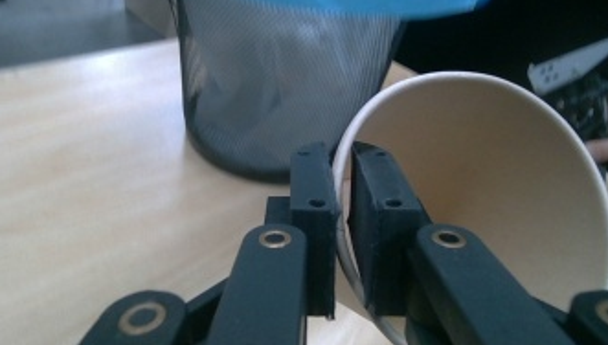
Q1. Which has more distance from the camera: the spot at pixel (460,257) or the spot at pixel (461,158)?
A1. spot at pixel (461,158)

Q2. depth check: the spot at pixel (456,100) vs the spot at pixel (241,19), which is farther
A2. spot at pixel (241,19)

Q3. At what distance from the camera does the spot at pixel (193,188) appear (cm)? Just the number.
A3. 35.6

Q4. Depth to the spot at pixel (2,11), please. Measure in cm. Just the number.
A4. 177.2

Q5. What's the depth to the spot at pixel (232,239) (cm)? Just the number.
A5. 32.3

